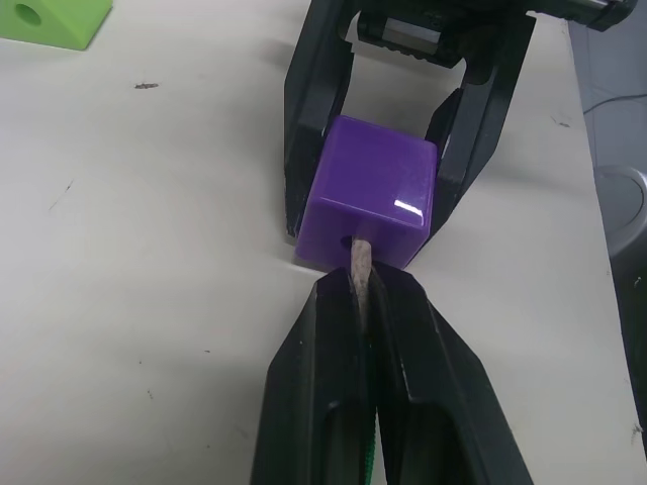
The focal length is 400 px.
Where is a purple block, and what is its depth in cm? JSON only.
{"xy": [373, 196], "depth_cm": 9.1}
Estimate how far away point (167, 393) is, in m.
0.09
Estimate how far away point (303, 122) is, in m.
0.10
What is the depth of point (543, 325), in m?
0.10
